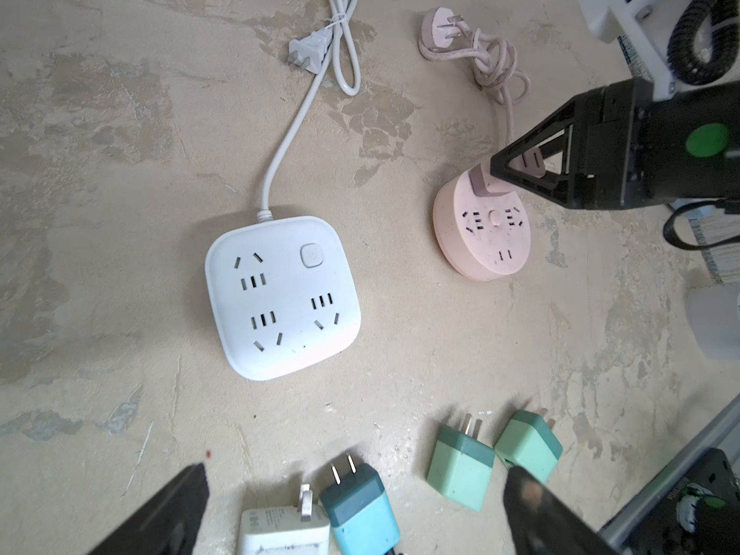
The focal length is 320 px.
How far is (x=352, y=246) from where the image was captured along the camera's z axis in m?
0.275

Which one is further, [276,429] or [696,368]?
[696,368]

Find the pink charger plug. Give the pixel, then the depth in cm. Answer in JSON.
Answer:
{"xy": [485, 183], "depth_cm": 28.3}

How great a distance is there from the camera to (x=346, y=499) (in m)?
0.214

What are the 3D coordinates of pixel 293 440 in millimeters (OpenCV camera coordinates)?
(-56, 110, 231)

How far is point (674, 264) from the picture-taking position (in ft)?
1.552

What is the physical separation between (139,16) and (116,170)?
0.411 ft

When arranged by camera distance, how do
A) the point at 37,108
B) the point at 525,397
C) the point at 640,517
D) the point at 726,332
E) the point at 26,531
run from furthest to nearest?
the point at 726,332
the point at 640,517
the point at 525,397
the point at 37,108
the point at 26,531

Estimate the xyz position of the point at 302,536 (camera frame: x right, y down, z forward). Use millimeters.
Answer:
(-41, 147, 195)

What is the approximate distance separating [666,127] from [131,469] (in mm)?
366

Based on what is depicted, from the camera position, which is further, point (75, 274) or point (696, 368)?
point (696, 368)

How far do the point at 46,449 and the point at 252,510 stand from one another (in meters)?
0.125

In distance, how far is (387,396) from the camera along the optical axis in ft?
0.870

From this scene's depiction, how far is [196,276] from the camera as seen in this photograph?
0.730 ft

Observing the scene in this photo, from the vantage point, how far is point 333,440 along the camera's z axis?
0.795 feet

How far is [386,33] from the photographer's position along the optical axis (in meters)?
0.333

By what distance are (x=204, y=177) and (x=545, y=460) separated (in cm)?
25.7

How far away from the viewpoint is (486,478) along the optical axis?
0.849 ft
